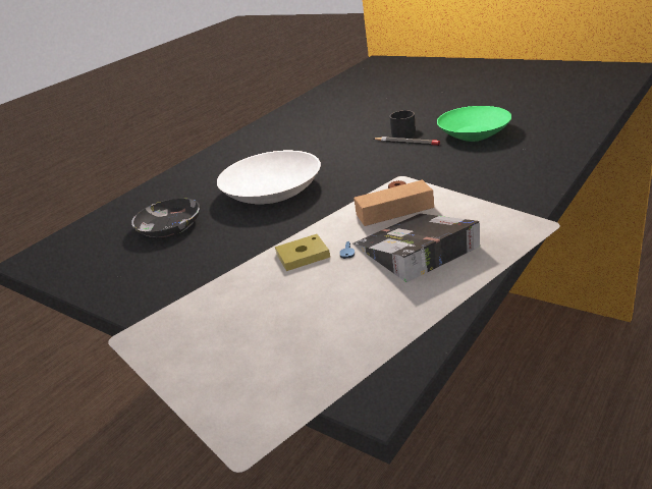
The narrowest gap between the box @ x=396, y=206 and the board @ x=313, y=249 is 71 mm.
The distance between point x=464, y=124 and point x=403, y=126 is 113 mm.
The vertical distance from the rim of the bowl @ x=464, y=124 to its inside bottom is 27 mm.
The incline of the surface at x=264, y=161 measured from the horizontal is 51°.
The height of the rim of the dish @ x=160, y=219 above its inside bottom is 18 mm.
